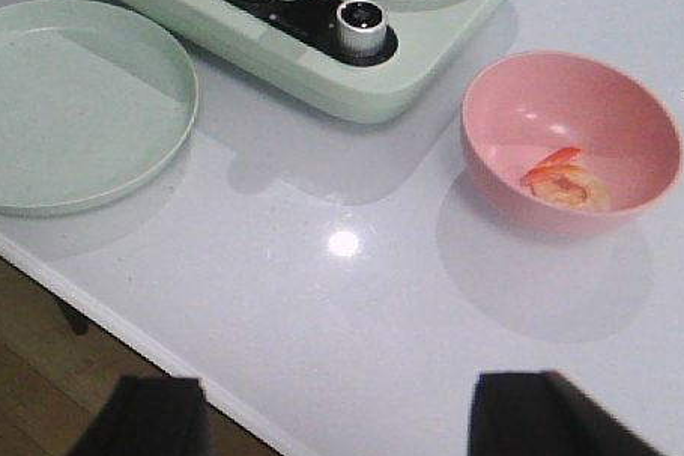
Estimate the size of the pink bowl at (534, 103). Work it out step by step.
Real size ≈ 13.3 cm
Edges: (463, 142), (680, 142)
Size in the image = 680 - 463 = 217 px
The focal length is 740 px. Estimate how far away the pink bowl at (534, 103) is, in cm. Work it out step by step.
Depth = focal length · real size / size in the image = 740 · 13.3 / 217 = 45.4 cm
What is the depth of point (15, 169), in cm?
45.7
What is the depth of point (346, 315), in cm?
42.8
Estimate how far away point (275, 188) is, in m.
0.47
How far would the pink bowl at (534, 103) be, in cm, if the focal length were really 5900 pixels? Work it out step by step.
Depth = focal length · real size / size in the image = 5900 · 13.3 / 217 = 361.6 cm
